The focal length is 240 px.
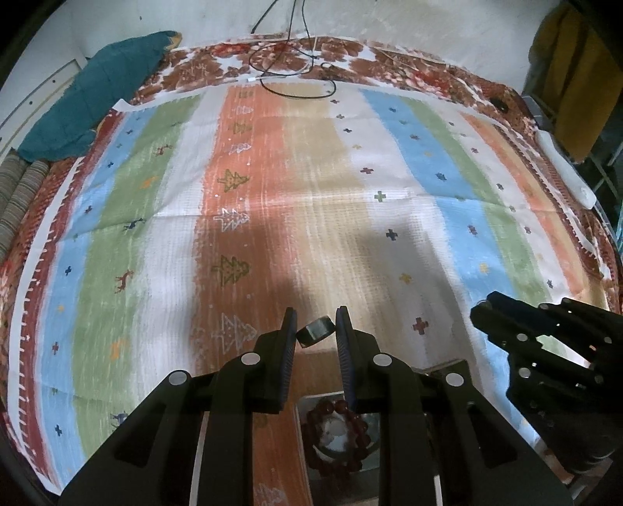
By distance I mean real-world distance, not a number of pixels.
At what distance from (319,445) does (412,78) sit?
0.92 m

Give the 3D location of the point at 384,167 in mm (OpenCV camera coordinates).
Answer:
(106, -138, 339)

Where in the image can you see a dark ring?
[315, 330]

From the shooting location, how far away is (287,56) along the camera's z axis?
0.54m

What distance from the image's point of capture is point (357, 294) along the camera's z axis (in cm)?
24.1

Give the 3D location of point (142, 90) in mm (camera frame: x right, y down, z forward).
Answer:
(-506, -485, 429)

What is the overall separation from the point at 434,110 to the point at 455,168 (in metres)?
0.28

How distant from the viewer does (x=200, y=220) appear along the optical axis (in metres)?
0.26

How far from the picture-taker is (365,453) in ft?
0.51

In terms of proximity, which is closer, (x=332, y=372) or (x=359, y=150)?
(x=332, y=372)

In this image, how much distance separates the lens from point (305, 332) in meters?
0.12

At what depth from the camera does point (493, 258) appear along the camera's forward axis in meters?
0.28

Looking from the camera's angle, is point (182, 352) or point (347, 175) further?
point (347, 175)

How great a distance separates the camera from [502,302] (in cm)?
13.0

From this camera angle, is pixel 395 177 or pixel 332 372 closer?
pixel 332 372

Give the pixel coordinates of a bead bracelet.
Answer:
(337, 440)

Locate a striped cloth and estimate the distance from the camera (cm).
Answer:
(273, 195), 28.9 cm

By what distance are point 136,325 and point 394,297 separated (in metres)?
0.28

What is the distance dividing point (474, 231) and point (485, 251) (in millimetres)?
35

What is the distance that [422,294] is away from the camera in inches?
9.74
